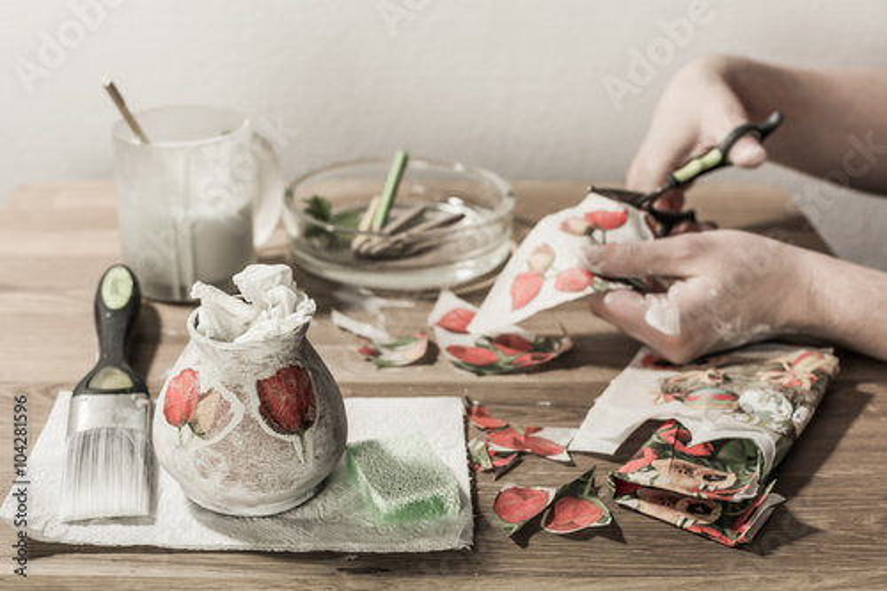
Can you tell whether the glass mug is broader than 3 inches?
Yep
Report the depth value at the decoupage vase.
30.8 inches
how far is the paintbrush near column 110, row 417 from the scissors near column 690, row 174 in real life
17.8 inches
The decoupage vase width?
4.0 inches
